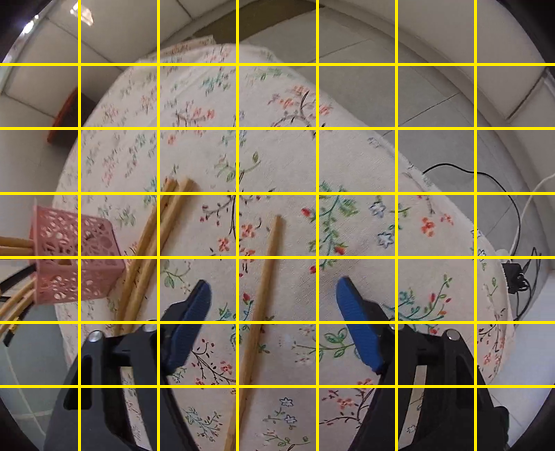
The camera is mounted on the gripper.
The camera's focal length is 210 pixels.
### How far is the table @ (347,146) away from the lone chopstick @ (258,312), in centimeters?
Roughly 12.3 cm.

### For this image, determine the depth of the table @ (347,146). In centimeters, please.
I'd say 12.9 cm.

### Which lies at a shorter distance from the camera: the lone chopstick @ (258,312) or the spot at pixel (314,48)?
The nearer one is the lone chopstick @ (258,312).

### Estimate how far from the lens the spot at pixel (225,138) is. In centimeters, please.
About 15.8 cm.

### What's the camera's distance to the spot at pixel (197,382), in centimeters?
Maybe 13.6 cm.

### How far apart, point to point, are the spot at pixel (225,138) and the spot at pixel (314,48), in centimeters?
They're about 57.5 cm apart.

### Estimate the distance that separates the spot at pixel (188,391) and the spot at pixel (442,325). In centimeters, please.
Somewhere around 20.4 cm.

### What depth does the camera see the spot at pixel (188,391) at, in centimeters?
Looks like 13.8 cm.

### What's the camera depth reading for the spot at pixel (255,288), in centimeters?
I'd estimate 13.4 cm.

